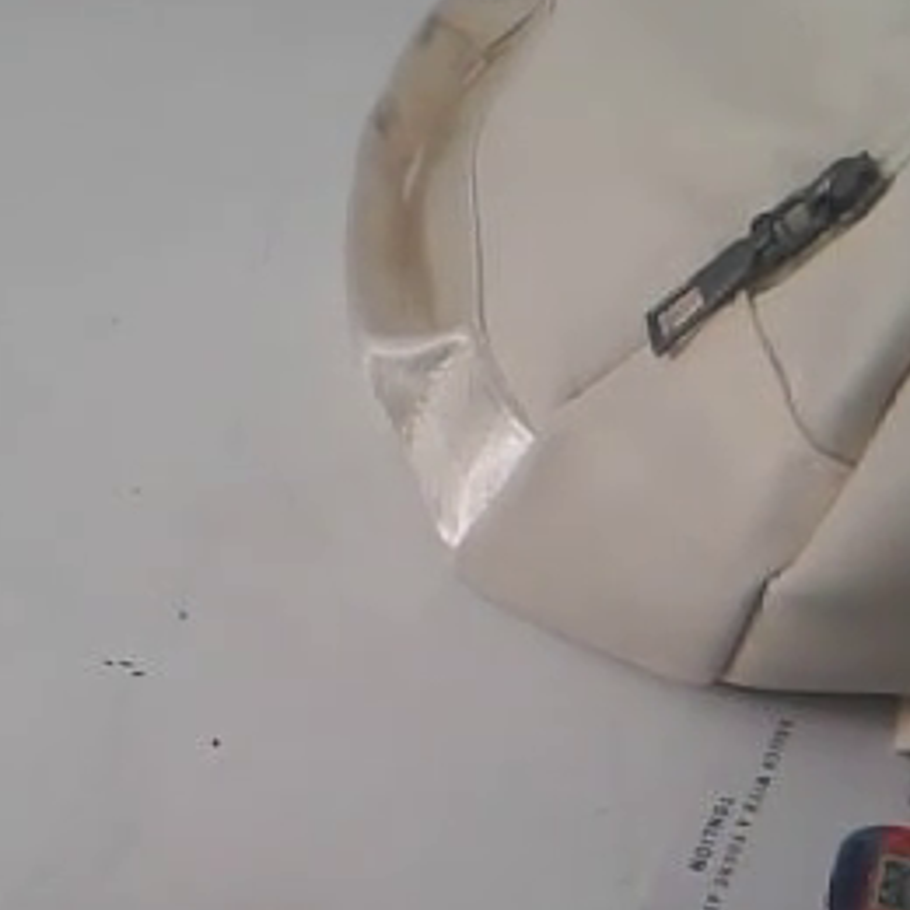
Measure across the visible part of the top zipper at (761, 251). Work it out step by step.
True size ≈ 4.2 cm
Opposite edges: (649, 332), (879, 167)
Size in the image = √((879 - 649)² + (332 - 167)²) = 283 px
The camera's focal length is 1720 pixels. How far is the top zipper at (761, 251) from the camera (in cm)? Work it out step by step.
Distance = focal length · true size / size in the image = 1720 · 4.2 / 283 = 25.5 cm
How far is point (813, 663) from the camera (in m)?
0.27
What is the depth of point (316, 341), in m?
0.40
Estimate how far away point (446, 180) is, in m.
0.36
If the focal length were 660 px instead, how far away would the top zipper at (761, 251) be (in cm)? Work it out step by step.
Distance = focal length · true size / size in the image = 660 · 4.2 / 283 = 9.8 cm
